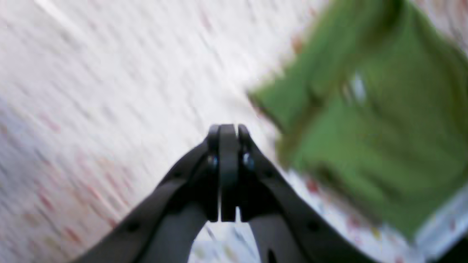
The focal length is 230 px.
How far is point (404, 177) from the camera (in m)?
0.218
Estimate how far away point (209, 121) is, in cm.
25.6
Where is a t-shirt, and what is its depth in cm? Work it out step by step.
Position in the image: (389, 138)
Edge pixels: (301, 43), (462, 186)
Size in pixels = √((462 - 301)² + (186 - 43)²) = 215 px
Actual size ≈ 20.4 cm
Distance from the camera = focal length · actual size / size in pixels = 230 · 20.4 / 215 = 21.8 cm
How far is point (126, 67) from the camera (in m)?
0.268
